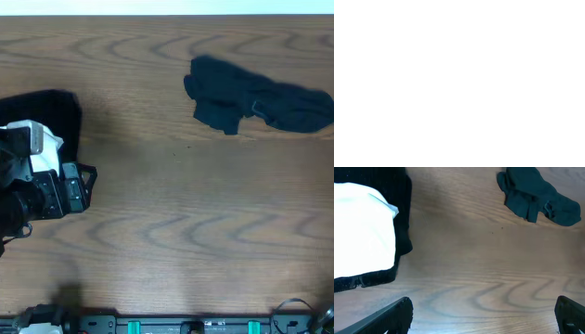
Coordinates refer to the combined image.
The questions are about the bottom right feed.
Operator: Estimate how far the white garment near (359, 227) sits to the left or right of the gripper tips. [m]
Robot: About 0.185 m left.
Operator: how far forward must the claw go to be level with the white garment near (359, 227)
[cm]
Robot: About 14.9 cm, forward only.
